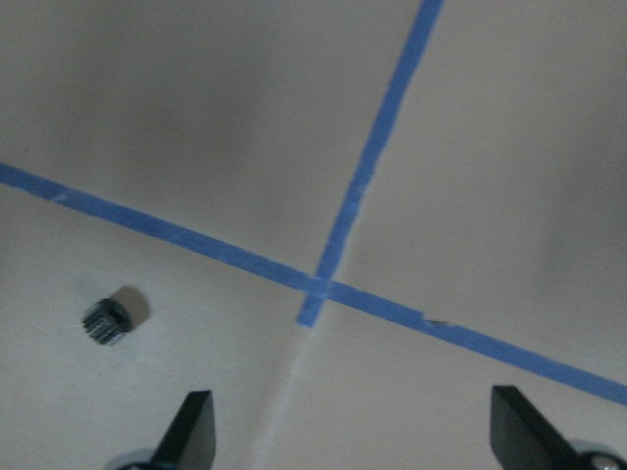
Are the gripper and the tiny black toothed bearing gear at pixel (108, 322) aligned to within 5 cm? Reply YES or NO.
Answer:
NO
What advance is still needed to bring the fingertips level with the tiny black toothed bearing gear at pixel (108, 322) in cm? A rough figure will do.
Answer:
8
